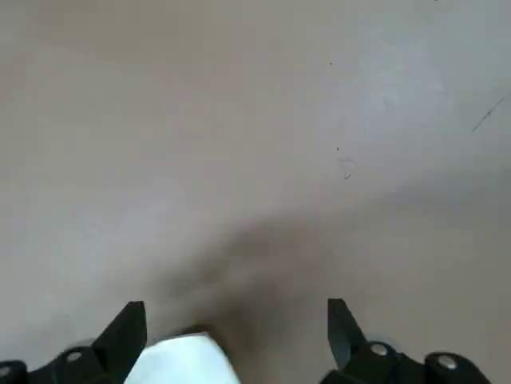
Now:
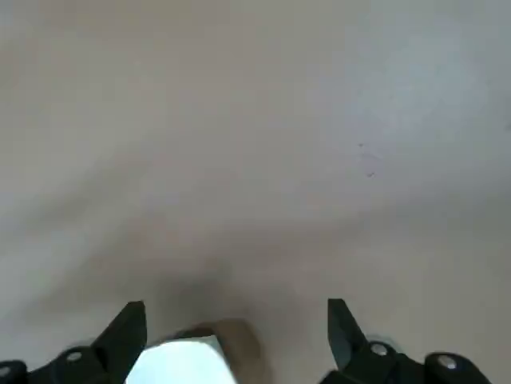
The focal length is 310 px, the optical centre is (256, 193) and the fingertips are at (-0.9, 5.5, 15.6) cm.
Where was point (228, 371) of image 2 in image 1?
[227, 367]
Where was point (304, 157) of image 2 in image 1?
[287, 160]
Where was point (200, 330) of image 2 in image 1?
[198, 326]
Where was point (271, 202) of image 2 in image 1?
[260, 204]
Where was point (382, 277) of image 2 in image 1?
[372, 273]
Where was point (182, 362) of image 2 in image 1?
[182, 357]
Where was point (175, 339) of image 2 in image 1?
[174, 336]
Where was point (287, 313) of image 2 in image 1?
[283, 311]
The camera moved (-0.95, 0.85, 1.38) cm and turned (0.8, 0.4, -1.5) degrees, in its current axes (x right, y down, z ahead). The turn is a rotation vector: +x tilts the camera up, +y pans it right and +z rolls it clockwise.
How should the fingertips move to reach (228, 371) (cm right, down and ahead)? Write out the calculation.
In image 1: (227, 367)
Lens distortion: small
With the camera's turn undone = (227, 367) rotated by (-0.8, -0.4, 1.5) degrees = (220, 372)
Disparity in x = 220 - 228 = -8 px, too small to triangulate
Depth ~ 30.5 cm
Right of the camera ~ -2.8 cm
Down from the camera ~ 17.7 cm
From the fingertips = (right, down, depth) - fingertips = (-2.8, 17.7, 30.5) - (-0.9, 5.5, 15.6) = (-1.9, 12.2, 14.9) cm
Is that point where the fingertips would close? no
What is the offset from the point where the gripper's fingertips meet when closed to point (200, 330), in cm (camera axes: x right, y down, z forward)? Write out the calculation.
In image 1: (198, 326)
Lens distortion: small
With the camera's turn undone = (198, 326) rotated by (-0.8, -0.4, 1.5) degrees = (192, 330)
Disparity in x = 192 - 200 = -8 px, too small to triangulate
Depth ~ 32.3 cm
Right of the camera = (x - centre x) * depth / focal length = (200 - 256) * 32.3 / 310 = -5.8 cm
Down from the camera = (y - centre y) * depth / focal length = (330 - 193) * 32.3 / 310 = 14.3 cm
From the fingertips = (right, down, depth) - fingertips = (-5.8, 14.3, 32.3) - (-0.9, 5.5, 15.6) = (-4.9, 8.8, 16.7) cm
Is that point where the fingertips would close? no
